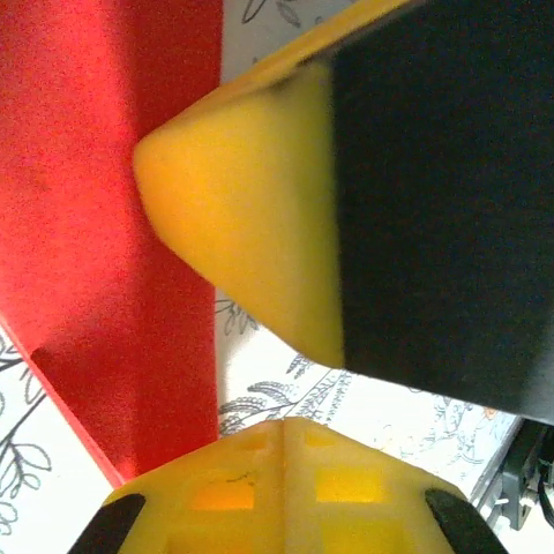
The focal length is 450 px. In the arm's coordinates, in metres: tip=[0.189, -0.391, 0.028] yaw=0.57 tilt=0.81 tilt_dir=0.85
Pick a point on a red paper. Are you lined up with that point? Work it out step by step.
Red paper: at (32, 97)
Spot straight below the gripper: (248, 421)
Error right in the picture ≈ -0.037 m
Error up in the picture ≈ 0.065 m
Picture right, in the arm's axes = (cos(yaw), sin(yaw)) = (cos(0.57), sin(0.57)) = (0.842, 0.540)
Picture up, in the arm's axes = (-sin(yaw), cos(yaw)) = (-0.540, 0.842)
Move = error right × picture right + error up × picture up = -0.037 × (0.842, 0.540) + 0.065 × (-0.540, 0.842) = (-0.066, 0.035) m
Target = tip + move = (0.189, -0.391) + (-0.066, 0.035) = (0.123, -0.356) m
Length of the move = √((-0.066)² + 0.035²) = 0.075 m
Lined up (within 0.02 m)? 0.075 ≥ 0.02, so no
